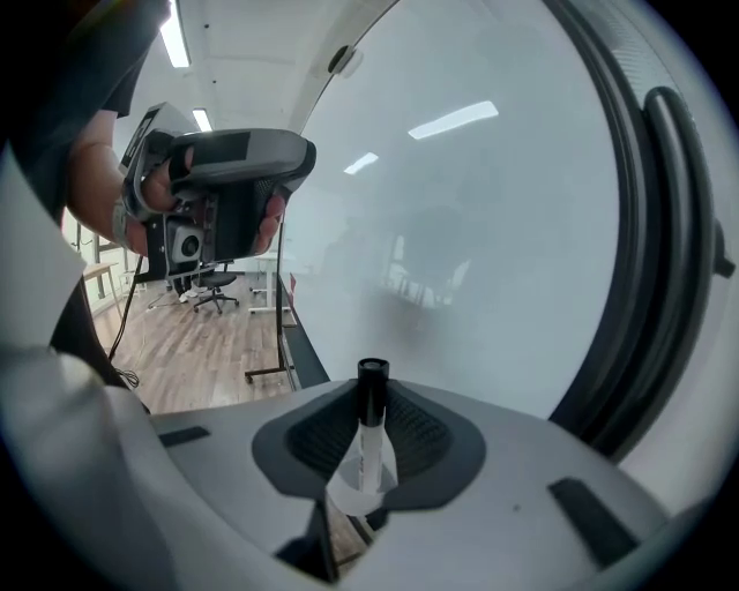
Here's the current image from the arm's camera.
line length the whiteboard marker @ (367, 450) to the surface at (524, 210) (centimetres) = 18.6
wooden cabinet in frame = NO.
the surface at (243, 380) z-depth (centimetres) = 114.6
